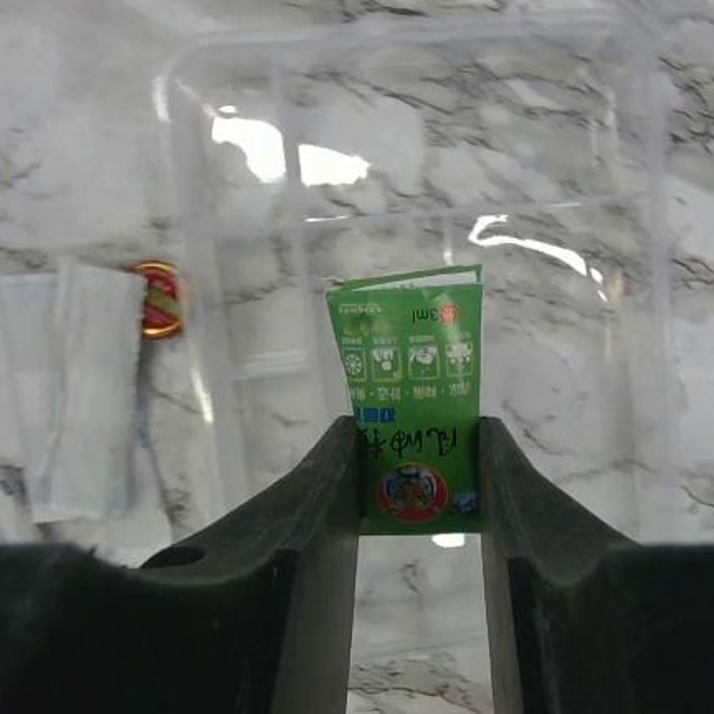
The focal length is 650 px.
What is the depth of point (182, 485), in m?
0.230
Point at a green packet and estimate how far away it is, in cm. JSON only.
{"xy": [407, 331], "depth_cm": 13.3}
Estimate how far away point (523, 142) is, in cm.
22.8
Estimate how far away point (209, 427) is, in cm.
22.8
